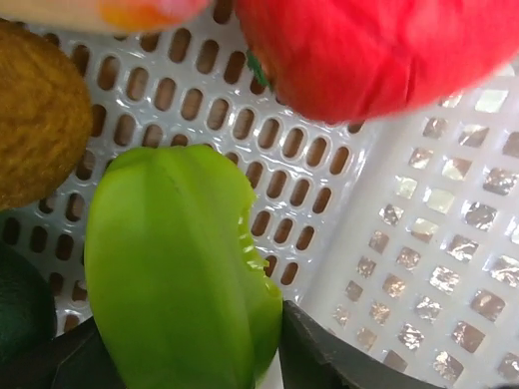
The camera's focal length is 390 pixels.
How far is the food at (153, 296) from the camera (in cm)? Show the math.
Actual span: about 4.7 cm
Endpoints: (94, 312), (262, 267)
Apparent span = sqrt((262 - 94)^2 + (312 - 267)^2) = 174 px
Depth = focal length * actual span / apparent span = 390 * 4.7 / 174 = 10.5 cm
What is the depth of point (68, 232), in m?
0.141
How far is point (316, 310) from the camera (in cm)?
15.8
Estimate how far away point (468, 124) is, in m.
0.114
